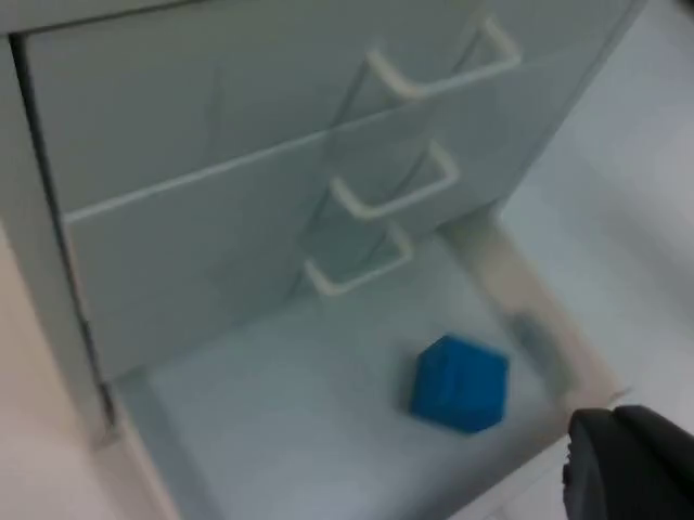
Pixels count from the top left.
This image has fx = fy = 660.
The image puts point column 87, row 468 at a depth of 42.1 centimetres.
The estimated depth of point column 10, row 153 from the camera is 20.0 centimetres.
Of point column 502, row 271 and point column 530, row 118, the one farther from the camera is point column 502, row 271.
The estimated depth of point column 194, row 402 from the camera is 45.6 centimetres.
